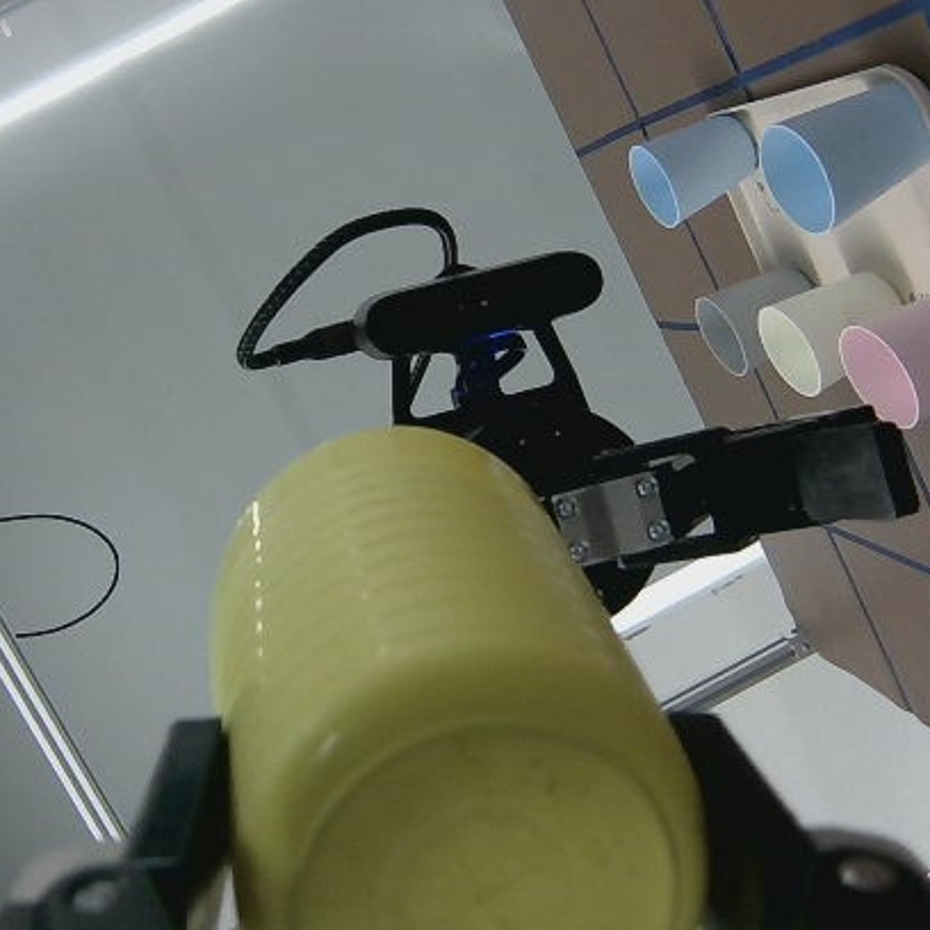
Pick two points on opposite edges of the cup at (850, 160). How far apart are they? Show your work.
Physical size: about 6.5 cm
Edges: (828, 106), (868, 203)
Size in pixels = sqrt((868 - 828)^2 + (203 - 106)^2) = 105 px
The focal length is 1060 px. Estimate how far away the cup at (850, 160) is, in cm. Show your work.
Distance = focal length * physical size / size in pixels = 1060 * 6.5 / 105 = 65.6 cm
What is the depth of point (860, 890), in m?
0.10
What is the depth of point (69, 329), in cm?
232.5
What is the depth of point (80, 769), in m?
1.37
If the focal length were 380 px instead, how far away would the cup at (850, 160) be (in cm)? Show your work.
Distance = focal length * physical size / size in pixels = 380 * 6.5 / 105 = 23.5 cm
